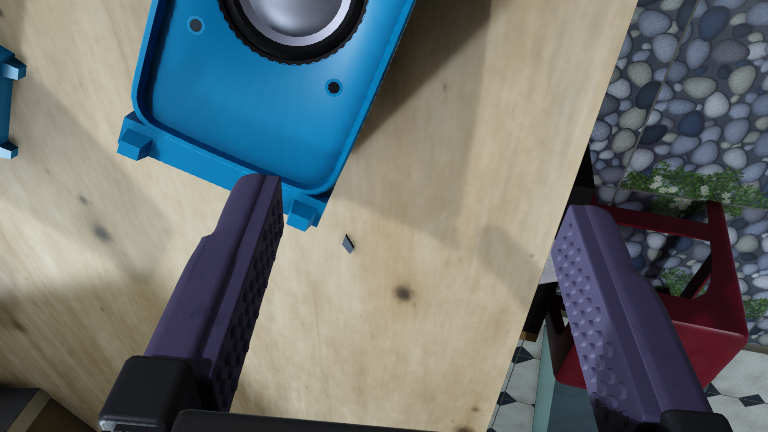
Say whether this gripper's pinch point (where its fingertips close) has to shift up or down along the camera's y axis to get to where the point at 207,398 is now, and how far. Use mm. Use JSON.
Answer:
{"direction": "down", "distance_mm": 31}

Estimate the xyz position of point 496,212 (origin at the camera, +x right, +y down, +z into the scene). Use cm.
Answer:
(4.6, -0.1, 21.5)

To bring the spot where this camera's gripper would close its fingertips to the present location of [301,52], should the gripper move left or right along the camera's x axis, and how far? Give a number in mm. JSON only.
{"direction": "left", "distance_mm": 33}

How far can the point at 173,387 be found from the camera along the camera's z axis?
7.8 cm

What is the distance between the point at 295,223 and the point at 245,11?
0.062 meters

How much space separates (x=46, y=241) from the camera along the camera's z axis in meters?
0.298

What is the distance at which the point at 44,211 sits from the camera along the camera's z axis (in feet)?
0.918

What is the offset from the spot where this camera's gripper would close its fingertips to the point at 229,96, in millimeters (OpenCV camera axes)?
(-55, -35, 23)

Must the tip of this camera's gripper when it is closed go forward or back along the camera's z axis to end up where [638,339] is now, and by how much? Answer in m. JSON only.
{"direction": "back", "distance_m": 0.036}

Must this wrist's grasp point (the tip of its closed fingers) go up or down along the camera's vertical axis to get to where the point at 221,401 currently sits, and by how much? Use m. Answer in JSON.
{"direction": "down", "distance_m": 0.032}

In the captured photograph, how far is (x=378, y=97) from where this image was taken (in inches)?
7.51

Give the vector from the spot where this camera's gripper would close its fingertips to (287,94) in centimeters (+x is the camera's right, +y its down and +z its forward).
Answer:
(-3.8, -3.5, 2.2)

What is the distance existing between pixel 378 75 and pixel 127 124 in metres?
0.076

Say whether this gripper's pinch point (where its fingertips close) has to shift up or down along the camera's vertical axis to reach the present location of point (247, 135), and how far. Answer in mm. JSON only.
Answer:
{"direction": "up", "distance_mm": 24}

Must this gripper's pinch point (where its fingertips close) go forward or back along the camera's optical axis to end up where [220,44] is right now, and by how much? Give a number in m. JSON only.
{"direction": "forward", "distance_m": 0.018}

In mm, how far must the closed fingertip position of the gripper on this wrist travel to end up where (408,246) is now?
110

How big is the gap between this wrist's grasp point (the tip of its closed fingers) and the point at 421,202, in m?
0.090

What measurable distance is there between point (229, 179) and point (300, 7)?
54mm

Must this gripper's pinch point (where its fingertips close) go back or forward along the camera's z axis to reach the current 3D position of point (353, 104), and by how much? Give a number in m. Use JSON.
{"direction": "forward", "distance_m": 0.022}

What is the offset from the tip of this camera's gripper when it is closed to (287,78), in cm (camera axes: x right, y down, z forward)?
(-3.7, -3.9, 2.0)
